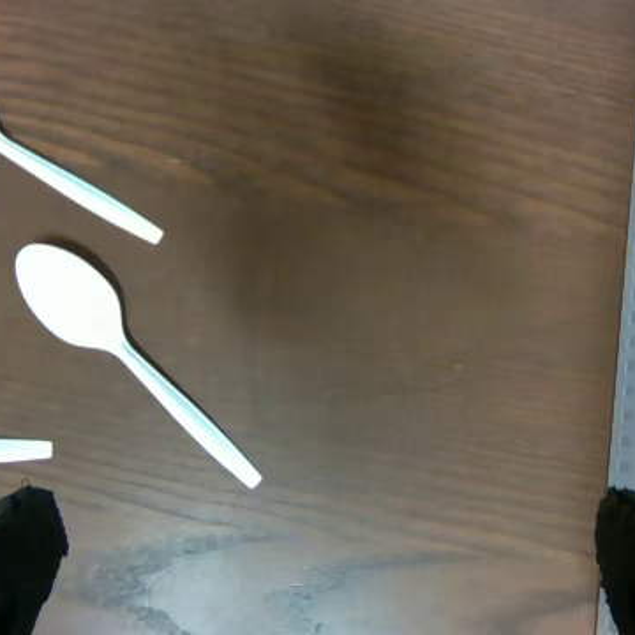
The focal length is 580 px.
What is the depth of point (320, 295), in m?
0.314
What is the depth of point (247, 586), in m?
0.293
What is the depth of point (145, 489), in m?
0.294
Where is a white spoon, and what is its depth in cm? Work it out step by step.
Location: (67, 291)
Opposite edges: (22, 249), (256, 484)
Size in pixels = √((256 − 22)² + (484 − 249)²) = 332 px
Physical size ≈ 17.4 cm
Distance from the camera = focal length × physical size ÷ size in pixels = 580 × 17.4 ÷ 332 = 30.4 cm
